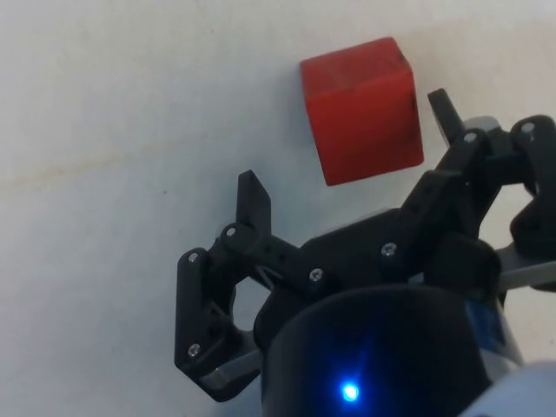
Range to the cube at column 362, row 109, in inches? It's about 9.4 in away.
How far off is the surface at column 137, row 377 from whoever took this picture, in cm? Estimated at 42.3 cm.
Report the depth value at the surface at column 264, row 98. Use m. Maybe 0.288 m.
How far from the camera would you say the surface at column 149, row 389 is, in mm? Approximately 431 mm.
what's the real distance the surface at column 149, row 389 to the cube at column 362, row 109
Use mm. Looks like 305 mm.
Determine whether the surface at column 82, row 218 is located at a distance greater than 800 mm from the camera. Nope
